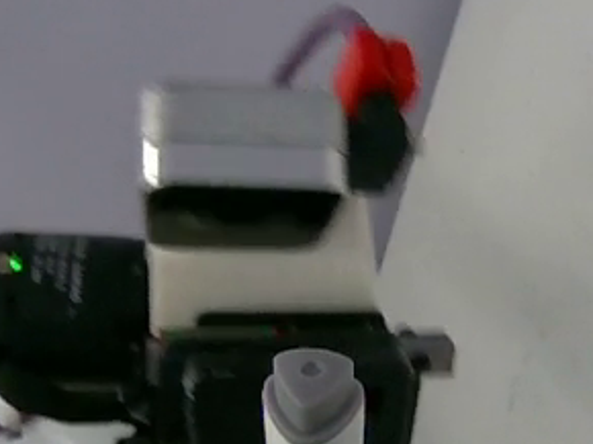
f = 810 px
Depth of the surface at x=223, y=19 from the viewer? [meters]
It's roughly 0.68 m from the lens.
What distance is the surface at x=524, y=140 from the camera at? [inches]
The camera is 22 in from the surface at x=524, y=140.
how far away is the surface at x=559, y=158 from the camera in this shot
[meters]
About 0.51 m from the camera.
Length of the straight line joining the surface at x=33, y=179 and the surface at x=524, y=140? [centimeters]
About 41 cm apart.
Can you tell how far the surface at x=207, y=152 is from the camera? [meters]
0.16 m.
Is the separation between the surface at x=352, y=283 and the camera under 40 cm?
yes
